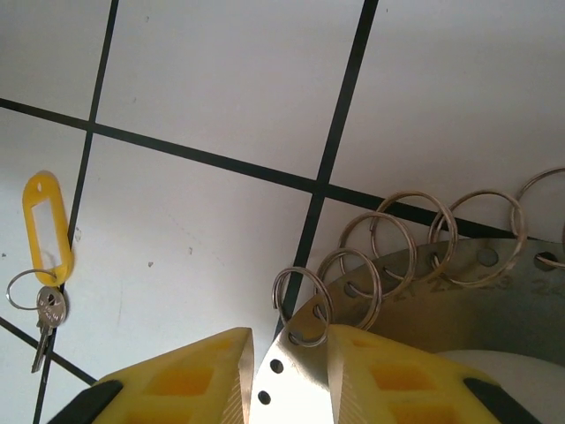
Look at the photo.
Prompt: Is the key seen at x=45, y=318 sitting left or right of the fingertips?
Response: Left

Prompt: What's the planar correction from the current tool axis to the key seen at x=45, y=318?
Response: Left 10.5 centimetres; down 3.4 centimetres

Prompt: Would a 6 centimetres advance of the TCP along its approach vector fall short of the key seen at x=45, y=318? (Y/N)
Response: N

